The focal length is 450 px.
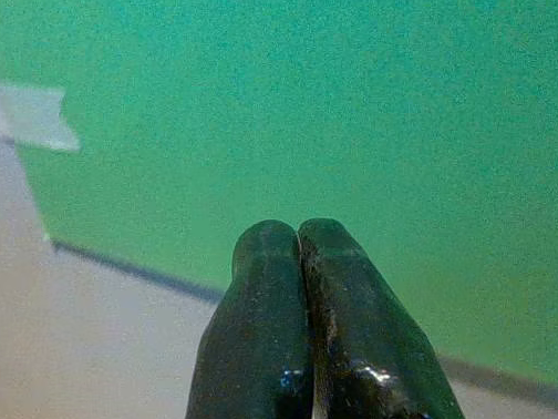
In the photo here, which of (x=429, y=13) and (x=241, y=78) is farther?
(x=241, y=78)

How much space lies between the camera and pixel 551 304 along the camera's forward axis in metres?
0.236

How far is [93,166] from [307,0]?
186 millimetres

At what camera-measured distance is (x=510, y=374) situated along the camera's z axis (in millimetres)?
271

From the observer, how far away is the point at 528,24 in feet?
0.587

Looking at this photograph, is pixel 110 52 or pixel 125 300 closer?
pixel 110 52

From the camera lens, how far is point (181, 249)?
0.316 meters

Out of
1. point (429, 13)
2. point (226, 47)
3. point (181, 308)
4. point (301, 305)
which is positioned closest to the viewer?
point (301, 305)

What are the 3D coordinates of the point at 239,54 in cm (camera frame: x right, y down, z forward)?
(-2.0, -7.7, 22.4)

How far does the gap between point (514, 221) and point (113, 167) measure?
24.1cm

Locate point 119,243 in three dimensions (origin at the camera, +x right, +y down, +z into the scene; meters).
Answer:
(-0.123, 0.026, 0.339)

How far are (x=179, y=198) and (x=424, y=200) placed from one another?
150 millimetres

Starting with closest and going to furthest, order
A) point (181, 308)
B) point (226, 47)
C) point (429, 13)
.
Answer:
point (429, 13) → point (226, 47) → point (181, 308)

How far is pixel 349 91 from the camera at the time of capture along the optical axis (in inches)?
8.54

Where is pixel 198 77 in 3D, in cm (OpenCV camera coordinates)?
(-4.3, -7.1, 23.9)

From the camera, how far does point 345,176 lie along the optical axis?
0.240 m

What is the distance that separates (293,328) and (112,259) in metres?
0.324

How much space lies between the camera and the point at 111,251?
1.143 ft

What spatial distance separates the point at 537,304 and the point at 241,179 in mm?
173

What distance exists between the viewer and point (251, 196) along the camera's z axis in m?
0.266

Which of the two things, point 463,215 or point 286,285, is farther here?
point 463,215

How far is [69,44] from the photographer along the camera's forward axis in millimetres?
261

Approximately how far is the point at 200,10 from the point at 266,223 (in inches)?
6.64
